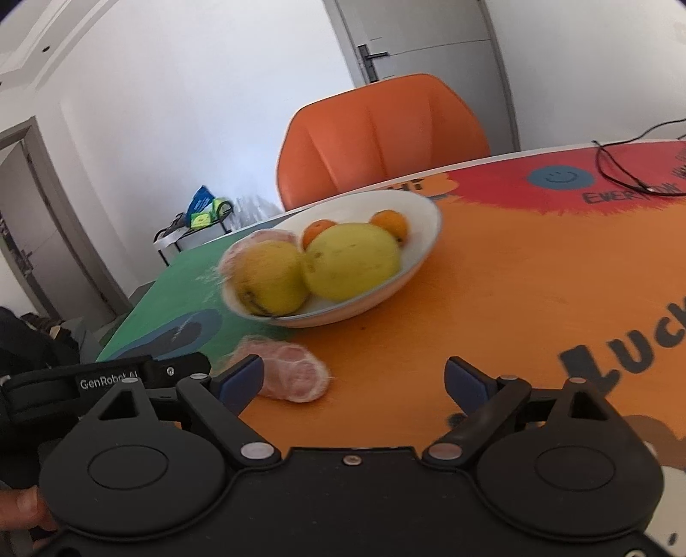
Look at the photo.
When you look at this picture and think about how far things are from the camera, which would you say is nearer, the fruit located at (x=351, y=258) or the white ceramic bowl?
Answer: The fruit.
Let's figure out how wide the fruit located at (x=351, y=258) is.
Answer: 68 mm.
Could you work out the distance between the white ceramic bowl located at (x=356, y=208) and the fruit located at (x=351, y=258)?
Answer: 156 mm.
